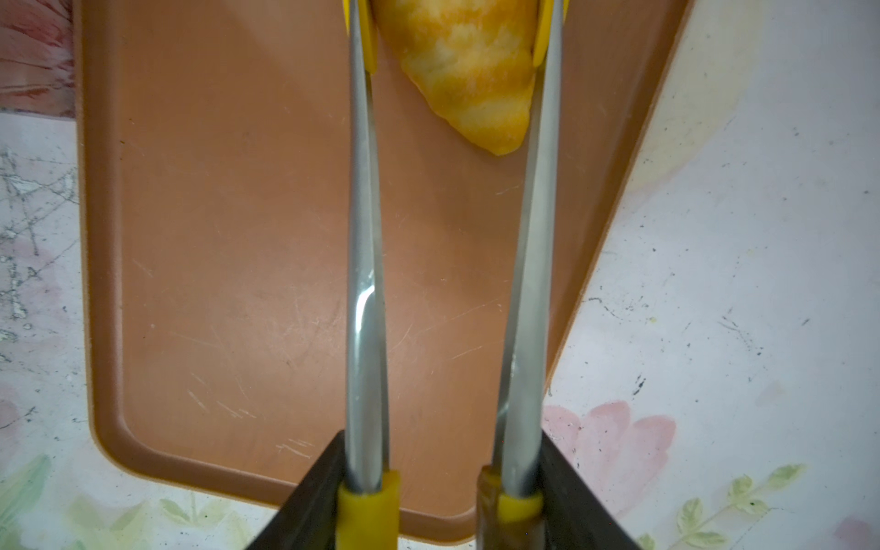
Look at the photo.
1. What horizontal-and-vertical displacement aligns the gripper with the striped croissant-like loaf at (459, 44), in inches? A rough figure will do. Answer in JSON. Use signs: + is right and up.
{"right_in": 0, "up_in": 4}
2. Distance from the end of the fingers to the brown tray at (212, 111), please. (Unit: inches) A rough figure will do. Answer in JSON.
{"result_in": 7}
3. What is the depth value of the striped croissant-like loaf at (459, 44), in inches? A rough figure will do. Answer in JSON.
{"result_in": 4}
